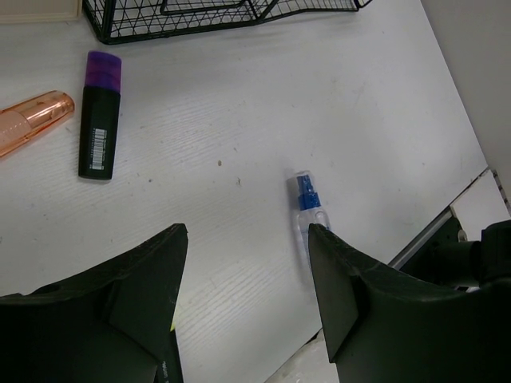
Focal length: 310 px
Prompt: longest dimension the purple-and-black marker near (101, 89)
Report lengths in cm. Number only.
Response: 10.6

